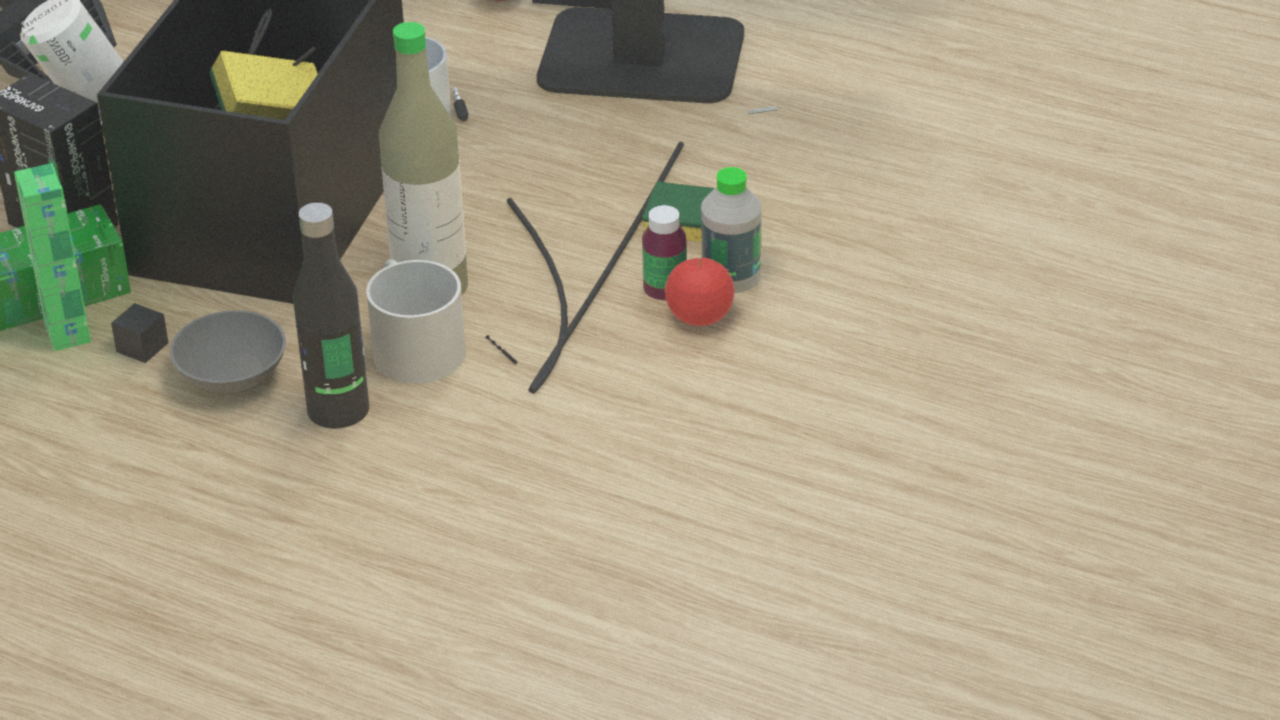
Question: The mug at x=416, y=321 and the monitor at x=641, y=53: how much farther off is the second one?
A) 16 centimetres
B) 27 centimetres
C) 45 centimetres
D) 76 centimetres
Answer: C

Question: Tell me how far into the scene the bottle at x=662, y=249 sits, measured from the camera.
A) 434 centimetres
B) 265 centimetres
Answer: B

Question: How much distance separates the camera from the surface at x=13, y=286?
A) 264 centimetres
B) 147 centimetres
Answer: A

Question: Report the depth value at the bowl at x=228, y=350.
A) 263 centimetres
B) 412 centimetres
Answer: A

Question: distance from the bowl at x=228, y=350 to the monitor at x=641, y=53?
A) 13 centimetres
B) 37 centimetres
C) 64 centimetres
D) 22 centimetres
Answer: C

